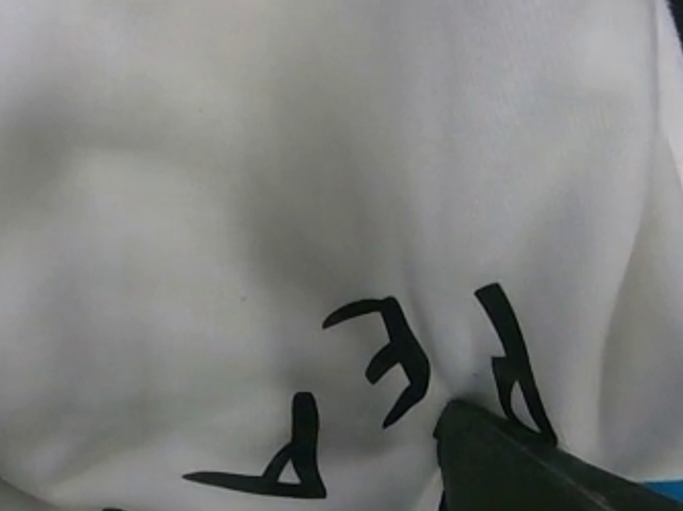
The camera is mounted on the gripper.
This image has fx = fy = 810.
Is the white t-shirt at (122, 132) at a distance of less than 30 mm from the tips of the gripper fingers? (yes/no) no
